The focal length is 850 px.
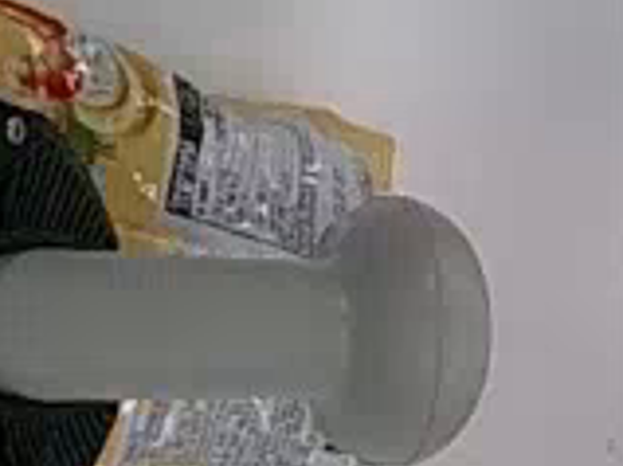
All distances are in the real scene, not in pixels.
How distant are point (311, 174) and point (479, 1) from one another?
22.7cm

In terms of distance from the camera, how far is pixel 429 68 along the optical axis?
46.7cm

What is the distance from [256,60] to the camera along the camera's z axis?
1.310 ft

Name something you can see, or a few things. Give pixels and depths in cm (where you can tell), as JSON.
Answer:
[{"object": "scanner", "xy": [405, 330]}, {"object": "yellow bag", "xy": [287, 193], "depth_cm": 32.1}]

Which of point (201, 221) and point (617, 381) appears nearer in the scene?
point (201, 221)

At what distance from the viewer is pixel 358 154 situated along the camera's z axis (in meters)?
0.363

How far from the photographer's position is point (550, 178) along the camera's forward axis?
515 millimetres

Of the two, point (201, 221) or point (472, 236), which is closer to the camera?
point (201, 221)

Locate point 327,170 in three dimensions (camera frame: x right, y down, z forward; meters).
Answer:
(0.007, -0.024, 0.339)

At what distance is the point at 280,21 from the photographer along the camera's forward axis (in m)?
0.412

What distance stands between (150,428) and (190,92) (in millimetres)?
117

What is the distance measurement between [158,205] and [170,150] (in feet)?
0.064

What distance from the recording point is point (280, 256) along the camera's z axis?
316mm

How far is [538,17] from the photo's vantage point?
535mm

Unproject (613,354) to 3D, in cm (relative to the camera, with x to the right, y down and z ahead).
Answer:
(19.3, 7.7, 52.5)

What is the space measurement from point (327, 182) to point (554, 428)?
0.236m

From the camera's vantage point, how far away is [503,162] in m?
0.489
